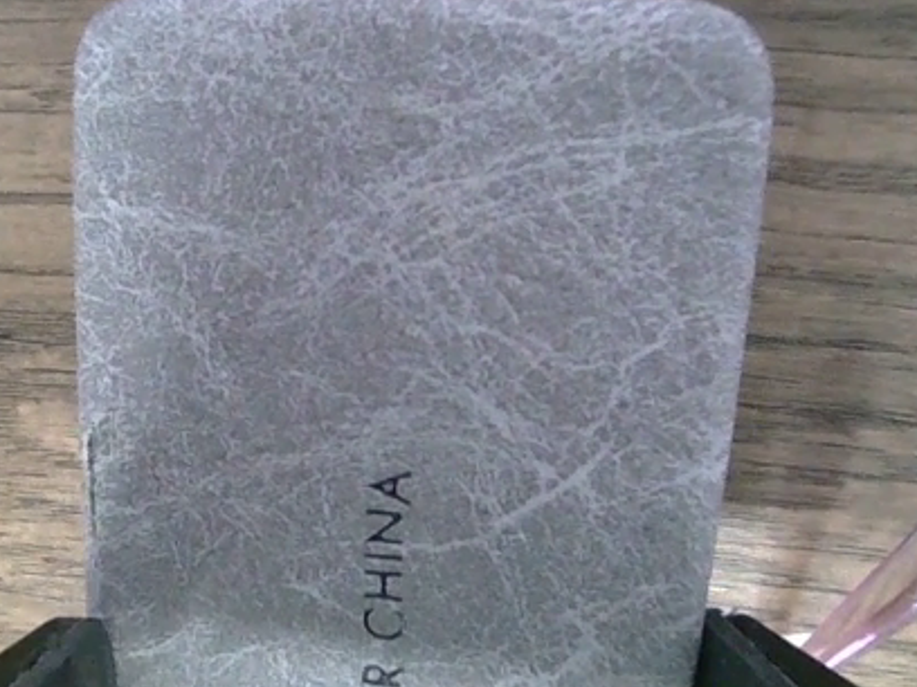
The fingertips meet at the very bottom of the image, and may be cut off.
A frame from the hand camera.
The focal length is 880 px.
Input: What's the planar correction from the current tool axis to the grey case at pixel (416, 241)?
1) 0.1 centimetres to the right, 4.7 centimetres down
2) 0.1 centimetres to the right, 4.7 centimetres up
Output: 2)
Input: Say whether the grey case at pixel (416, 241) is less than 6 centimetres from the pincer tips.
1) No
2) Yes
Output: 2)
